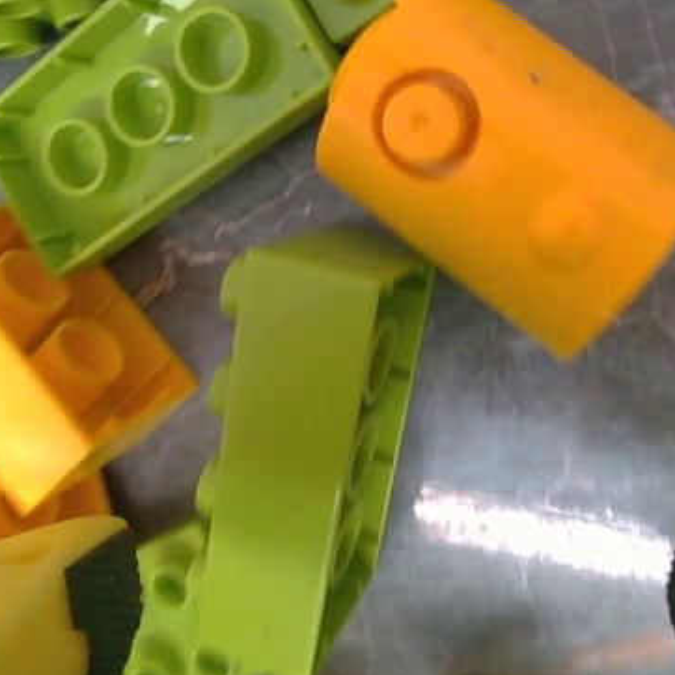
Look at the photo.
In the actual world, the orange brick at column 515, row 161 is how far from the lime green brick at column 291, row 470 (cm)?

Approximately 5.1 centimetres.

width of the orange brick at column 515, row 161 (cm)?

Probably around 3.0 centimetres.

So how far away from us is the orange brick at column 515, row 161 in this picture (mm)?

I'd say 85 millimetres.

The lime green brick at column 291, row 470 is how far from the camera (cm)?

Somewhere near 10.0 centimetres.

